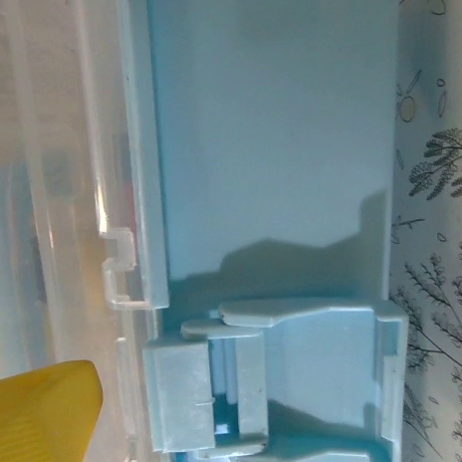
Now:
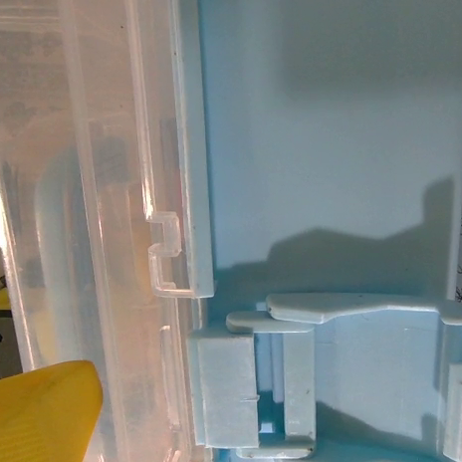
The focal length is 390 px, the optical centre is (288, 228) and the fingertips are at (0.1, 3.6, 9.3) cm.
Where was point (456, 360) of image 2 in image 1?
[389, 352]
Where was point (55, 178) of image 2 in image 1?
out of view
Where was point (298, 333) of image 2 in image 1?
[249, 336]
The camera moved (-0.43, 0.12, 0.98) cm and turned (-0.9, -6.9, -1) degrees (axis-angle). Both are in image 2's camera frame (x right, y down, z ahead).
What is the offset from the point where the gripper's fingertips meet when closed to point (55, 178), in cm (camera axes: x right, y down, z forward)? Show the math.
Same point in image 1: out of view, so can't triangulate
Depth by eye ≈ 9.9 cm
Right of the camera = (x − centre x) × depth ÷ focal length = (55 − 288) × 9.9 ÷ 390 = -5.9 cm
Down from the camera = (y − centre y) × depth ÷ focal length = (178 − 228) × 9.9 ÷ 390 = -1.3 cm
Offset = (right, down, depth) − fingertips = (-5.9, -1.3, 9.9) − (0.1, 3.6, 9.3) = (-6.0, -4.9, 0.6) cm
Between the fingers? no
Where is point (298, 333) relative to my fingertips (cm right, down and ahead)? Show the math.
Same point in image 1: (249, 336)
Lens distortion: small
Without the rotation = (249, 336) rotated by (0.9, 6.9, 1) degrees = (294, 329)
Parallax in x = 294 − 298 = -4 px, too small to triangulate
Depth by eye ≈ 8.3 cm
Right of the camera = (x − centre x) × depth ÷ focal length = (298 − 288) × 8.3 ÷ 390 = 0.2 cm
Down from the camera = (y − centre y) × depth ÷ focal length = (333 − 228) × 8.3 ÷ 390 = 2.2 cm
Offset = (right, down, depth) − fingertips = (0.2, 2.2, 8.3) − (0.1, 3.6, 9.3) = (0.1, -1.4, -1.0) cm
Between the fingers? maybe
